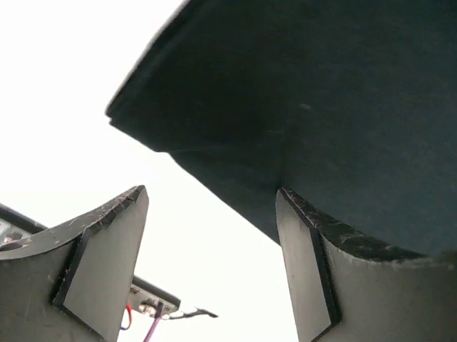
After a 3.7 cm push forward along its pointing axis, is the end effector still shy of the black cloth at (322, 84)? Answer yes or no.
no
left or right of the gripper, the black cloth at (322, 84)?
right
